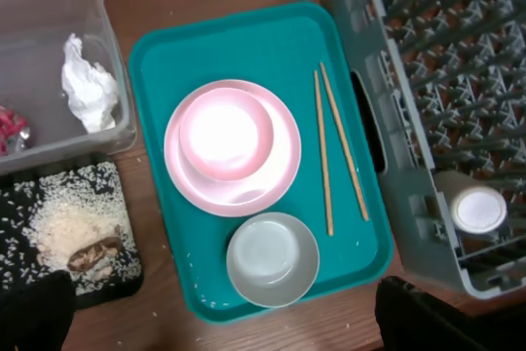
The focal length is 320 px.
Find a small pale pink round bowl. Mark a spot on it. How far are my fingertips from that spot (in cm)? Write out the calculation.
Where the fingertips would meet: pixel (223, 288), depth ≈ 9.5 cm
Small pale pink round bowl: pixel (227, 128), depth ≈ 44.0 cm
Ahead = object depth - fingertip depth = 44.0 - 9.5 = 34.5 cm
Right of the fingertips ≈ 0.2 cm
Down from the fingertips ≈ -10.1 cm
Total distance = sqrt(ahead^2 + right^2 + down^2) = sqrt(34.5^2 + 0.2^2 + (-10.1)^2) = 35.9 cm
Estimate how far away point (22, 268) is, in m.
0.419
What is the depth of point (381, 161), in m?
0.450
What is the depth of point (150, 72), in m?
0.446
